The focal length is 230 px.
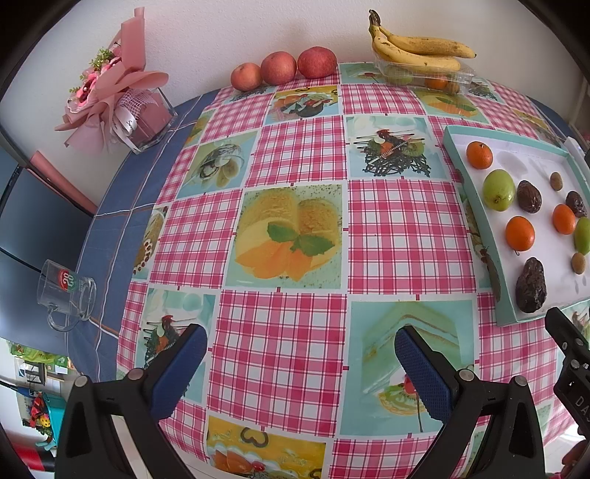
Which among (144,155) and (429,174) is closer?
(429,174)

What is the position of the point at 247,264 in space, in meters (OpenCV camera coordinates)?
(-0.052, 0.005, 0.223)

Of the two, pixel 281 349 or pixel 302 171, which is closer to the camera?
pixel 281 349

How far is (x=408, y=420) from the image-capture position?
133 mm

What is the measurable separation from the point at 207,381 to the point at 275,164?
0.851ft

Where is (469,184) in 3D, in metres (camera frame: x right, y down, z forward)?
(0.173, -0.076, 0.172)

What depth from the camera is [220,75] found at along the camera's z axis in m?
0.412

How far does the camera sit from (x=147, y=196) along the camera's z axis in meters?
0.326

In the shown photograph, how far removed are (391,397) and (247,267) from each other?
0.587 feet

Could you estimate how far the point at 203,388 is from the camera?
18.2cm

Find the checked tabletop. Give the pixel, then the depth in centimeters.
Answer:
[295, 154], 26.5 centimeters

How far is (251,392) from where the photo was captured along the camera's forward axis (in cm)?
17.2

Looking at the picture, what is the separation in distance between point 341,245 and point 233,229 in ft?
0.395

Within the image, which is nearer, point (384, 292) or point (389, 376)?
point (389, 376)

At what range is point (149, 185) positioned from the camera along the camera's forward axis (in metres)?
0.338

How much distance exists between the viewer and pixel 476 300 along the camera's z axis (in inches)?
6.12

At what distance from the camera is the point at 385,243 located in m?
0.198

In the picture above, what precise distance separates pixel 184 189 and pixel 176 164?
84 mm
